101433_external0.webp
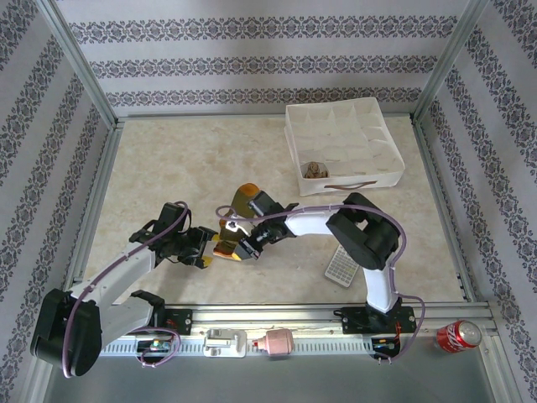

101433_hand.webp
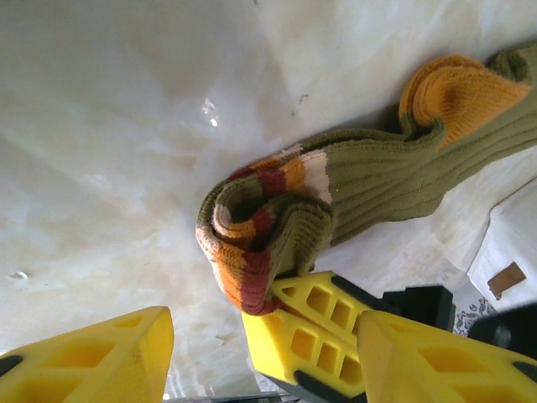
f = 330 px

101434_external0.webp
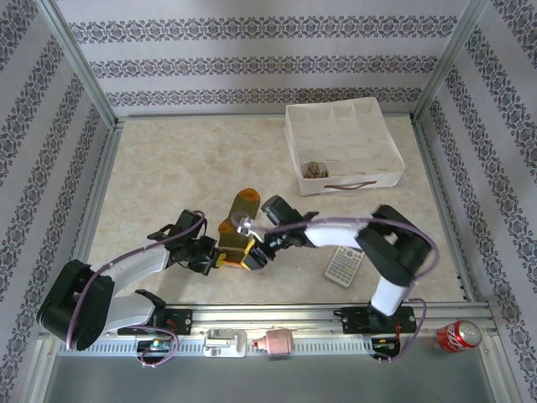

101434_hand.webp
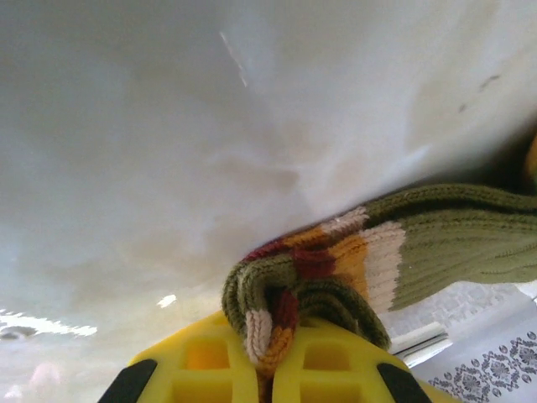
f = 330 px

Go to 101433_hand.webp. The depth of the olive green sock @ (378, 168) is 14 centimetres.
